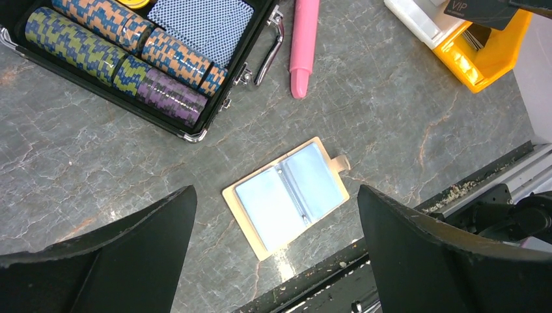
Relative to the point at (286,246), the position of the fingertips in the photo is higher.
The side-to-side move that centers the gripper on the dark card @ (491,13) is 29.3 centimetres to the right.
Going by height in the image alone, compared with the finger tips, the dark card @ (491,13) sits higher.
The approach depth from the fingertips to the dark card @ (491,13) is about 31.4 centimetres.
